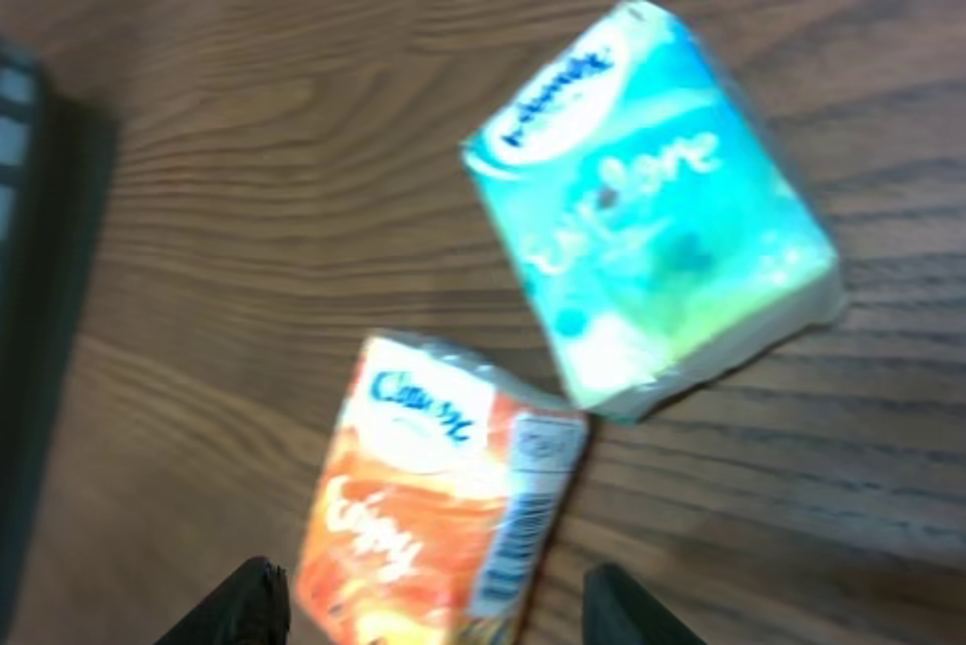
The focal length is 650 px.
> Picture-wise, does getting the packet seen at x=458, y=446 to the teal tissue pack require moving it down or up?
up
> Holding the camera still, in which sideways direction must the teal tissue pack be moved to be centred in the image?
left
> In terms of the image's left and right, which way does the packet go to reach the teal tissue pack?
right
